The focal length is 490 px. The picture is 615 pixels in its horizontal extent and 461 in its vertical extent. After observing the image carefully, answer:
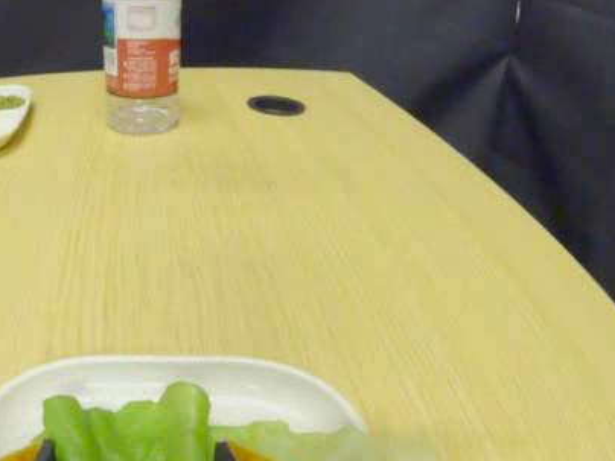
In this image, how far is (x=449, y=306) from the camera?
0.242 metres

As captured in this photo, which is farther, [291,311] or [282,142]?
[282,142]

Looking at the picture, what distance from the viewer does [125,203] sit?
0.283m

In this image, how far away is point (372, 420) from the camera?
0.175m

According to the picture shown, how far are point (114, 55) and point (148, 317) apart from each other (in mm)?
249

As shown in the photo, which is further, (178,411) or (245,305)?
(245,305)

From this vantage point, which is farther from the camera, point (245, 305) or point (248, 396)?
point (245, 305)

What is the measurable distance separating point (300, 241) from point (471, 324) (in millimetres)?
107

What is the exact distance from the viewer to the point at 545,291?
0.268m

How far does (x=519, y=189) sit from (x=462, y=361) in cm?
67.4

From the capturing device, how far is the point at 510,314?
0.245 metres

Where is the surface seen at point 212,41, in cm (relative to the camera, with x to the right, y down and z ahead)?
(-12.1, -31.8, 66.1)

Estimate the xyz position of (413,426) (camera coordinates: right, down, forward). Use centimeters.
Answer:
(4.7, 8.5, 17.5)

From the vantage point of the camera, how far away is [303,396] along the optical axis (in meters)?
0.167

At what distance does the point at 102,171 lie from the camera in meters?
0.315

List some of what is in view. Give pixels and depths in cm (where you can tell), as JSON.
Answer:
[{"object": "clear water bottle", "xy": [143, 15]}, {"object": "white tray", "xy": [143, 382], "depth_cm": 16.3}]

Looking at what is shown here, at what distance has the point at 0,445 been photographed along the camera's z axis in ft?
0.416

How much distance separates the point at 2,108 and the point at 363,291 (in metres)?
0.364
